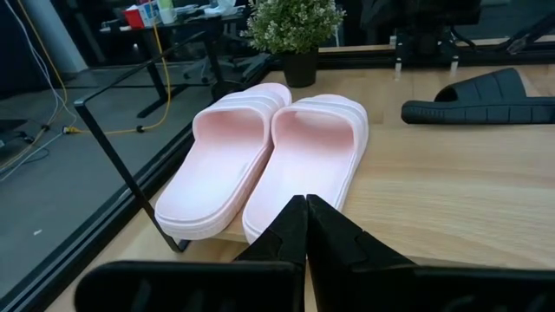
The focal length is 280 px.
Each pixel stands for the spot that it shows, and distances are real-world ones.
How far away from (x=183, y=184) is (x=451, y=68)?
58.4cm

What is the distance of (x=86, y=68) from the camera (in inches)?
164.06

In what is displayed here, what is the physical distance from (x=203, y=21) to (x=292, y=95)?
176.0cm

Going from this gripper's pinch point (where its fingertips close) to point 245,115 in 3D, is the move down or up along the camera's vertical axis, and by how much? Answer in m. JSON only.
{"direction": "up", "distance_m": 0.067}

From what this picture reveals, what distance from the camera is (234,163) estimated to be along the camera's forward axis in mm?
297

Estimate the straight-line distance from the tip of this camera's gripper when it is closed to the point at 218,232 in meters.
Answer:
0.156

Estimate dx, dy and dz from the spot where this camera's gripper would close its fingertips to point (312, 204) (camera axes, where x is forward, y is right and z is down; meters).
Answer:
(-0.016, 0.001, -0.004)

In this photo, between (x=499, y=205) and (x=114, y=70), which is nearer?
(x=499, y=205)

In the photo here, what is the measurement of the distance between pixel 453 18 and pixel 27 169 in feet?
10.603

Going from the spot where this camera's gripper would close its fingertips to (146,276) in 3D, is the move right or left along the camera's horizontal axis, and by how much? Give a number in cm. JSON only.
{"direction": "left", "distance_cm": 2.7}

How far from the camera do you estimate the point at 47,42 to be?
12.240 feet

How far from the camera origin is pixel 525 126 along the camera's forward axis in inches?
12.66

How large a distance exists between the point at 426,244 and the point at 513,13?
32.60 inches

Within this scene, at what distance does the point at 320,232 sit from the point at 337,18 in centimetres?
53.7

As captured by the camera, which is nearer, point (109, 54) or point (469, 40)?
point (469, 40)

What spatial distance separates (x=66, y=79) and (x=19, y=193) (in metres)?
2.620

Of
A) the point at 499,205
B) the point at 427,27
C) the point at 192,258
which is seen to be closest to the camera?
the point at 499,205

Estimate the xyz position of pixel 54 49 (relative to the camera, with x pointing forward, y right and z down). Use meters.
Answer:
(3.803, -3.095, -1.502)

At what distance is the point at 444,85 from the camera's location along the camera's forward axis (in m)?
0.536

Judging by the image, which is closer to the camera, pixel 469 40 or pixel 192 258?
pixel 192 258

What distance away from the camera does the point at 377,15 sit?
1.089 feet

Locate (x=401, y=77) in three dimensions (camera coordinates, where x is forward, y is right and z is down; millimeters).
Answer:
(589, 255, -173)

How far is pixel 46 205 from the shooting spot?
2004mm

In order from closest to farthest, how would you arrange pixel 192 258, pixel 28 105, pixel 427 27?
1. pixel 192 258
2. pixel 427 27
3. pixel 28 105

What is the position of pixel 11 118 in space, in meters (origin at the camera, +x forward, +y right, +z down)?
(3.408, -3.291, -0.505)

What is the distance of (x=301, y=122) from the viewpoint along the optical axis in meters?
0.300

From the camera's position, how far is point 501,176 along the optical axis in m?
0.271
